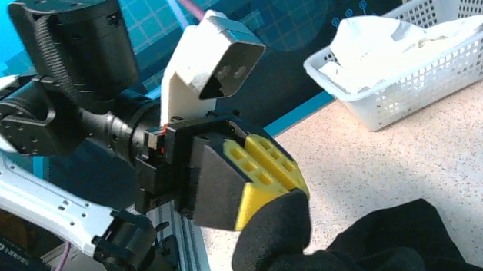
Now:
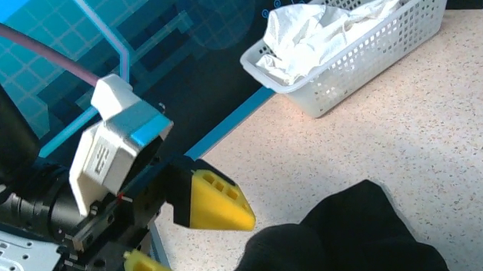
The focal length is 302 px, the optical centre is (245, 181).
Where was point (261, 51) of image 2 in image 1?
[326, 58]
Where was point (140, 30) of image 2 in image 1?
hidden
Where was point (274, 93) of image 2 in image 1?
[333, 100]
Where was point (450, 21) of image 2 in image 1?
out of view
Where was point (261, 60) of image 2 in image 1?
[325, 66]
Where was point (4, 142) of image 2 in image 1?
moved
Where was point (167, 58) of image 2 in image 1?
hidden
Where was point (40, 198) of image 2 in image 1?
moved
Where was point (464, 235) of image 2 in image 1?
out of view
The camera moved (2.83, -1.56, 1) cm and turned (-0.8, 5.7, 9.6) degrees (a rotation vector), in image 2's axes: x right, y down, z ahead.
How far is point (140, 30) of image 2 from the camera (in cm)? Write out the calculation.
Match in image 1: hidden, so can't triangulate
Depth by eye ≈ 60.6 cm
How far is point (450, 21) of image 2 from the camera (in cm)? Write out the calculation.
Match in image 1: out of view, so can't triangulate
Depth by eye ≈ 53.7 cm
